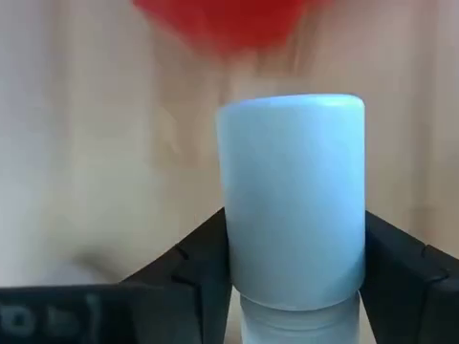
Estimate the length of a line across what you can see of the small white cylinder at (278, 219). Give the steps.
True span ≈ 3.6 cm
Opposite edges: (226, 220), (365, 218)
Apparent span = √((365 - 226)² + (220 - 218)²) = 139 px
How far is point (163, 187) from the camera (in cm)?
15.1
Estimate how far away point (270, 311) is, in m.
0.078
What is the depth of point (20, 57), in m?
0.144
